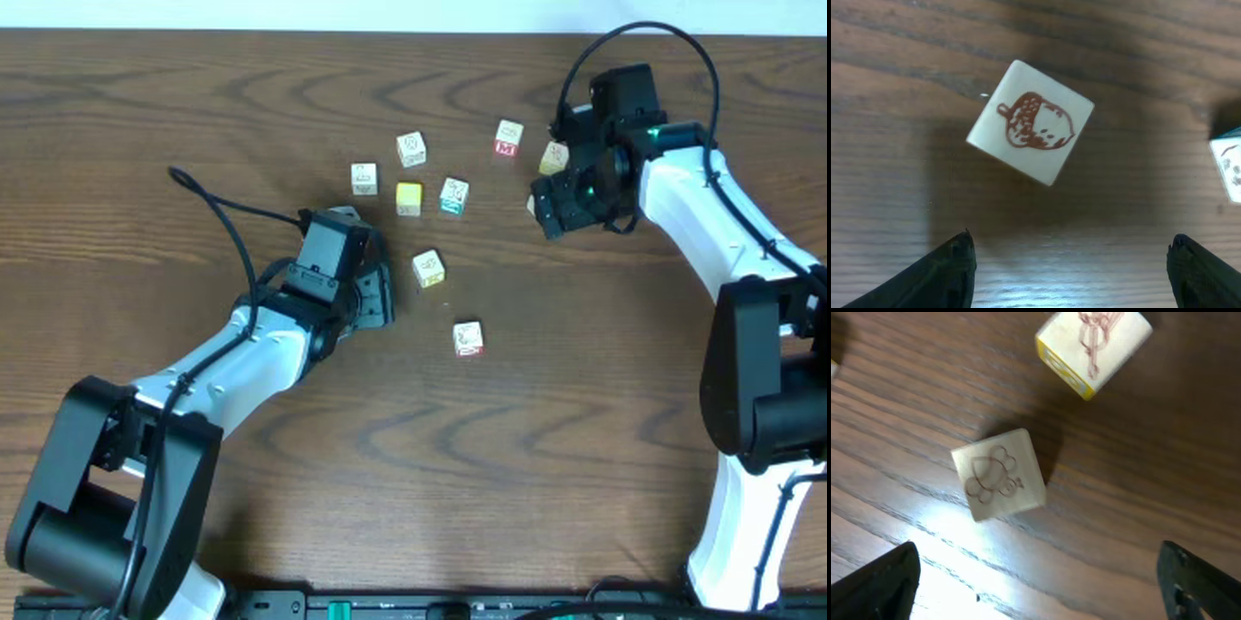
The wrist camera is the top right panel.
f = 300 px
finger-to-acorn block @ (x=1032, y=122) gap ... 43 millimetres
